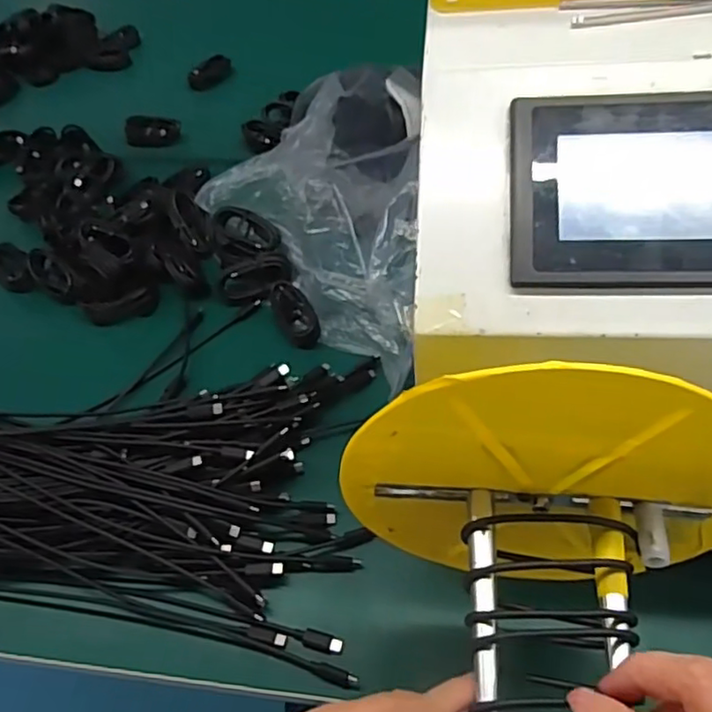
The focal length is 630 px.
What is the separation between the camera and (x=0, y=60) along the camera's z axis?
961 millimetres

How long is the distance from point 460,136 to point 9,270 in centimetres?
56.4

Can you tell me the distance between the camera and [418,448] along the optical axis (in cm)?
28.7

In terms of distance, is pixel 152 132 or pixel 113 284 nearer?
pixel 113 284

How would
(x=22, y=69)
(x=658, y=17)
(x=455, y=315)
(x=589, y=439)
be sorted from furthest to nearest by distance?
(x=22, y=69) → (x=658, y=17) → (x=455, y=315) → (x=589, y=439)

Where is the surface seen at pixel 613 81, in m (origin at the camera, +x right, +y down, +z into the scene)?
(0.129, -0.136, 0.321)

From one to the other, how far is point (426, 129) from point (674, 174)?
0.395 ft

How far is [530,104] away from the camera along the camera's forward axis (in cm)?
31.7

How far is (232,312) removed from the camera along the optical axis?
63.0 cm

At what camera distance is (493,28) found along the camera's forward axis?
1.166ft

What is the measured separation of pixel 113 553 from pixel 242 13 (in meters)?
1.024

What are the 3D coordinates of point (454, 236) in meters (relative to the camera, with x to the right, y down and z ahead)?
(0.048, -0.057, 0.310)

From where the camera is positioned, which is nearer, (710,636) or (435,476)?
(435,476)

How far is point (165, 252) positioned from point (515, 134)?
16.90 inches

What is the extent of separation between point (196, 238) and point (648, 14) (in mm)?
481

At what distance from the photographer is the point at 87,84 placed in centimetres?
96.0

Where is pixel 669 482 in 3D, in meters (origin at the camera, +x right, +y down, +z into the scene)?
(0.145, 0.059, 0.286)

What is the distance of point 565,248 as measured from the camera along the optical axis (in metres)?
0.296

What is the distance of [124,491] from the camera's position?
1.538ft

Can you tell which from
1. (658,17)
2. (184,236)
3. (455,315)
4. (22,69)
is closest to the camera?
(455,315)

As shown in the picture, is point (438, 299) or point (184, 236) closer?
point (438, 299)

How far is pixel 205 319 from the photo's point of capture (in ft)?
2.049

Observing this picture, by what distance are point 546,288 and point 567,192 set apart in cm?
4.7
